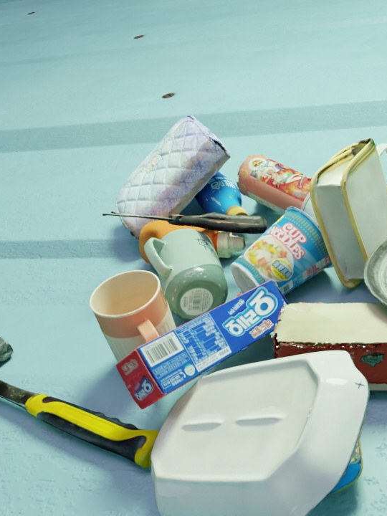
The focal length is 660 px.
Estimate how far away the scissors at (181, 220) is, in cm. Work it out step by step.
Edge pixels: (103, 214), (267, 226)
Real size across the line of sight: about 22.2 cm
Size in pixels = sqrt((267 - 103)^2 + (226 - 214)^2) = 164 px
Distance = focal length * real size / size in pixels = 660 * 22.2 / 164 = 89.3 cm
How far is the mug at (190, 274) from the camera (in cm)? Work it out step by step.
Edge pixels: (168, 232), (207, 312)
Real size across the line of sight: about 11.4 cm
Size in pixels = sqrt((207 - 168)^2 + (312 - 232)^2) = 89 px
Distance = focal length * real size / size in pixels = 660 * 11.4 / 89 = 84.5 cm
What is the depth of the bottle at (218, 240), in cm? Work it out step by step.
Edge pixels: (138, 243), (243, 237)
Real size across the line of sight: about 15.1 cm
Size in pixels = sqrt((243 - 138)^2 + (243 - 237)^2) = 105 px
Distance = focal length * real size / size in pixels = 660 * 15.1 / 105 = 94.9 cm
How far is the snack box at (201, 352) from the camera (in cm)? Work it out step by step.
Edge pixels: (126, 386), (282, 295)
Real size across the line of sight: about 19.7 cm
Size in pixels = sqrt((282 - 126)^2 + (386 - 295)^2) = 181 px
Distance = focal length * real size / size in pixels = 660 * 19.7 / 181 = 71.8 cm
